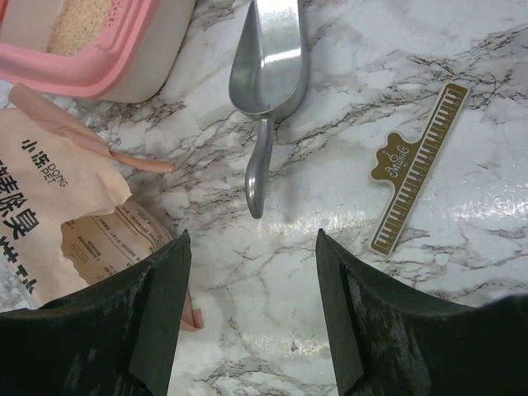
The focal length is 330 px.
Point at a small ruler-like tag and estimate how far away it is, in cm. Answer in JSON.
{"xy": [406, 162], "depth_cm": 26.0}
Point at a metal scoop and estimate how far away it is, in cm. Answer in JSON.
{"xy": [268, 80], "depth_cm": 34.8}
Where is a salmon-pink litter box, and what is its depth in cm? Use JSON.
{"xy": [124, 62], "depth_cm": 34.4}
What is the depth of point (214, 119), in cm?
37.9
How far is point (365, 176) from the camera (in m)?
0.286
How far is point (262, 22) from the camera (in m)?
0.336
